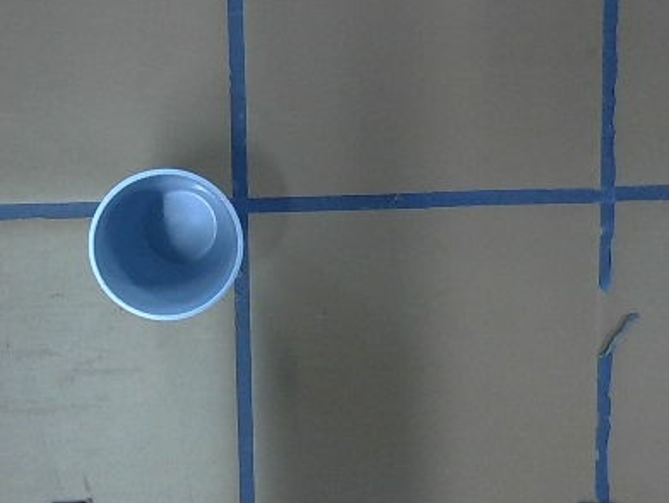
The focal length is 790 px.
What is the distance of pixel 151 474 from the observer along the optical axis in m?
0.515

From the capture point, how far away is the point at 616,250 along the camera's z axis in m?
0.539

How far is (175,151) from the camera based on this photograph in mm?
495

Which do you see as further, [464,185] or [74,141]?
[464,185]

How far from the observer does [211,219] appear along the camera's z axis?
499 mm

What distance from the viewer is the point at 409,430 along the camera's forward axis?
1.752 ft

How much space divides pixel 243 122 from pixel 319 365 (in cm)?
16.5

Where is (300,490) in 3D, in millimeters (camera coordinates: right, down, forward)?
(-23, 158, 529)

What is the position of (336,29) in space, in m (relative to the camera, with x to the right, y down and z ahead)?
(0.001, -0.140, 0.500)

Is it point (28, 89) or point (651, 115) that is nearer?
point (28, 89)

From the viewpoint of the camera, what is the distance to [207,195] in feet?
1.604

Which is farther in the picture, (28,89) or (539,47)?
(539,47)

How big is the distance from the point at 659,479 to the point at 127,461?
0.358m

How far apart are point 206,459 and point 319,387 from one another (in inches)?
3.46

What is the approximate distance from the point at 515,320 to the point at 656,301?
9.5cm

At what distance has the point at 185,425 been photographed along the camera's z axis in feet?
1.688

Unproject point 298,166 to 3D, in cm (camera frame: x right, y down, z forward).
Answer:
(-2.3, -5.4, 50.6)

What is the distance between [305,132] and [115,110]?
0.121m

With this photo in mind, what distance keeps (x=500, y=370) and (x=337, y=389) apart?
0.108 m

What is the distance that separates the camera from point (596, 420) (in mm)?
550

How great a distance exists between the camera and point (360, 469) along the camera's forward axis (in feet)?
1.747
